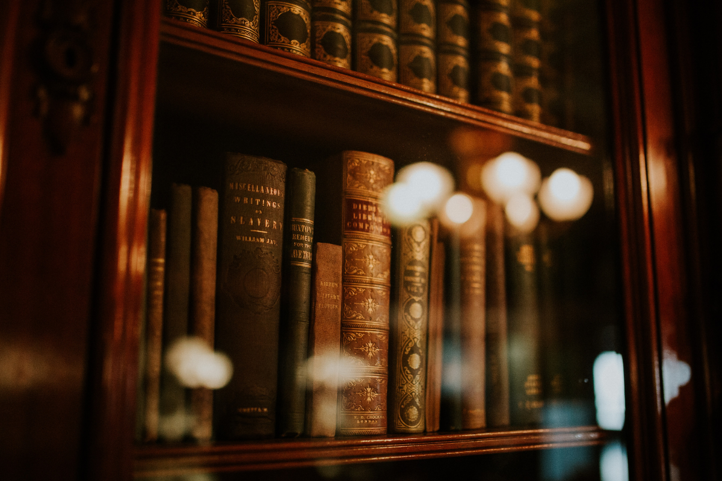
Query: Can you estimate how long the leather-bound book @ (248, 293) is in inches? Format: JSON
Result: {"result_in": 8.0}
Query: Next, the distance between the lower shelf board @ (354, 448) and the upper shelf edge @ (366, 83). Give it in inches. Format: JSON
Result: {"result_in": 11.0}
